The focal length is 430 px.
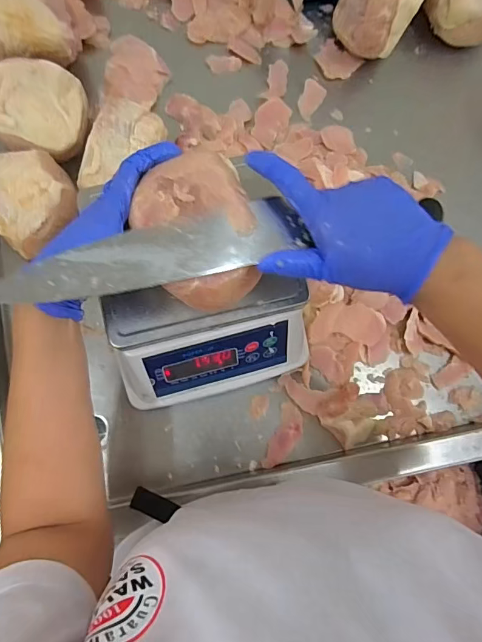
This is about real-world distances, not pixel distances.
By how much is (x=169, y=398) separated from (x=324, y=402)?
0.655ft

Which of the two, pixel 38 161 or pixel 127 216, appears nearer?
pixel 127 216

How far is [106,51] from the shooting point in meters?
0.65

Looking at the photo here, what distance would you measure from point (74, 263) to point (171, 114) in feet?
1.40

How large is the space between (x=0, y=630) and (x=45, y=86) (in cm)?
58.1

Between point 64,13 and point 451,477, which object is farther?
point 451,477

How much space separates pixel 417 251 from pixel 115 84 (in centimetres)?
53.2

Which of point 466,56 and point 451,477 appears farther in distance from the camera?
point 451,477

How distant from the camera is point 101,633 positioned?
0.665ft

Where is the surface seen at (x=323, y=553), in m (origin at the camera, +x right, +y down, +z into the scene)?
(0.050, 0.139, 0.248)

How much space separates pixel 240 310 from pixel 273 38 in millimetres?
489

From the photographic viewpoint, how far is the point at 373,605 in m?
0.21

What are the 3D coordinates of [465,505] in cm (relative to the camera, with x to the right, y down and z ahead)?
(52.2, 43.2, 98.1)

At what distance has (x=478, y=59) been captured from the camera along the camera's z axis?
0.75m

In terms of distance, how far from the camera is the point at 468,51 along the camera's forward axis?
74.8 cm

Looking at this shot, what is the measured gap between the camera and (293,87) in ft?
2.21

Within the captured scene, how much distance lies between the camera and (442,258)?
0.31 metres

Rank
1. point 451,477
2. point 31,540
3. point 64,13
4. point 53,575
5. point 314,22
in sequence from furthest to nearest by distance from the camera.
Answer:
point 451,477 → point 314,22 → point 64,13 → point 31,540 → point 53,575

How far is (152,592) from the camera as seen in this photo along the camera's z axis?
23.3 centimetres

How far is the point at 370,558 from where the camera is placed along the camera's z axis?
0.24 m

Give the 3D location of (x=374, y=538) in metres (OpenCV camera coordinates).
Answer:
(0.083, 0.135, 0.258)

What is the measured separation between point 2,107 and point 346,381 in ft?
1.80

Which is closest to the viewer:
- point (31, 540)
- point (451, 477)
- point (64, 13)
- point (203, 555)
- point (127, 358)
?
point (203, 555)
